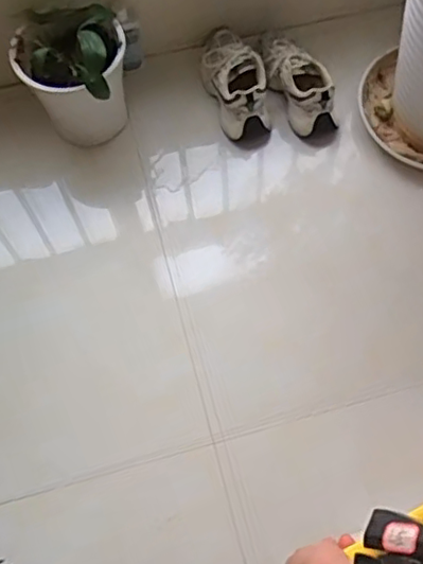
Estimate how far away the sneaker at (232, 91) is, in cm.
129.9
